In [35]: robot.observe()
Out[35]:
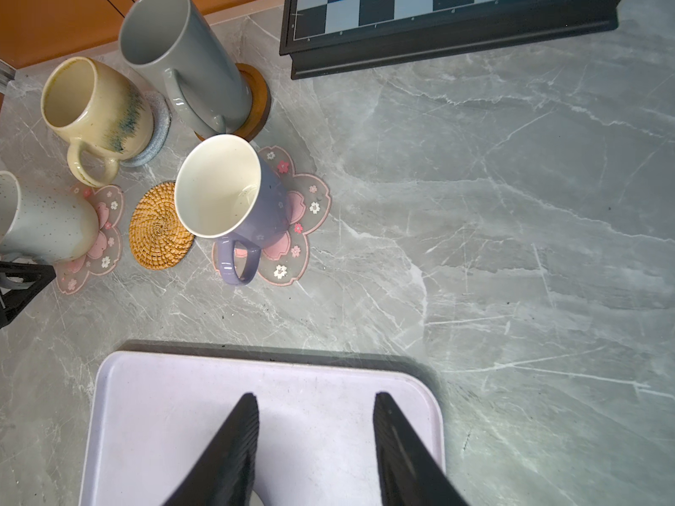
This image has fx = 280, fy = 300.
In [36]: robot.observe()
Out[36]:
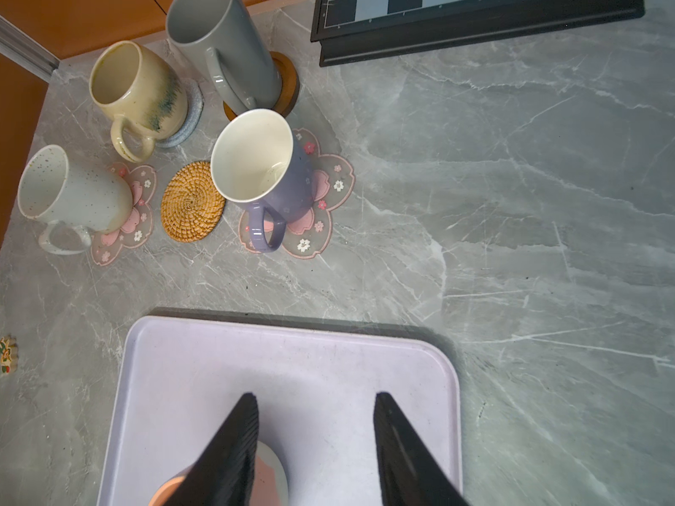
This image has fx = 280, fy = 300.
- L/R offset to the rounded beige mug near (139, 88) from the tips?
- 21.2 cm left
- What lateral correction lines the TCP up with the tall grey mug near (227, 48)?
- 9.0 cm left
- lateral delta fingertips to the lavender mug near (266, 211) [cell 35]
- 4.5 cm left
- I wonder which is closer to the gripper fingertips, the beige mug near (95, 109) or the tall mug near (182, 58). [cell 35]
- The tall mug
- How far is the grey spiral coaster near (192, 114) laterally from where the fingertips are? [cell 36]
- 18.6 cm left
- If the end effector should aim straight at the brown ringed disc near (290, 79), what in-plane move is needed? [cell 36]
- 3.7 cm left and 10.5 cm up
